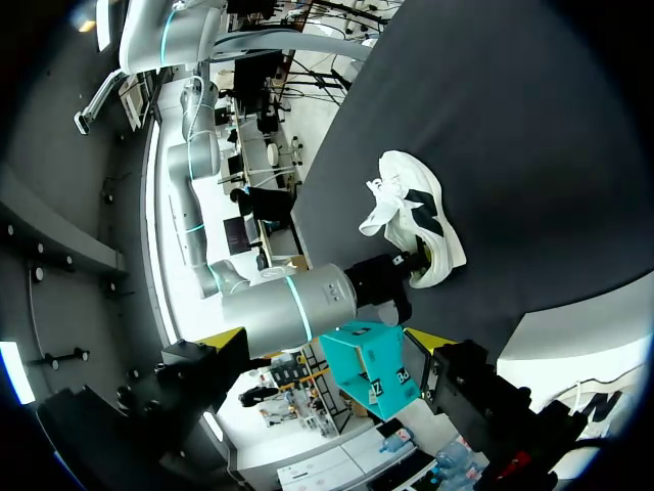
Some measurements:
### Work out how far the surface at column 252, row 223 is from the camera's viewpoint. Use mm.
3218 mm.

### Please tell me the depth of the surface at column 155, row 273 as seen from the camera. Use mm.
2430 mm.

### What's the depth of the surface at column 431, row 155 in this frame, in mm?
362 mm.

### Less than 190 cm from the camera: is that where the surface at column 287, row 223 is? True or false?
False.

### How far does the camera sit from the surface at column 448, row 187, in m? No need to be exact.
0.35 m.

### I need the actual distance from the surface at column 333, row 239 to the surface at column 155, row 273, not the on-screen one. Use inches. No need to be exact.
117 in.

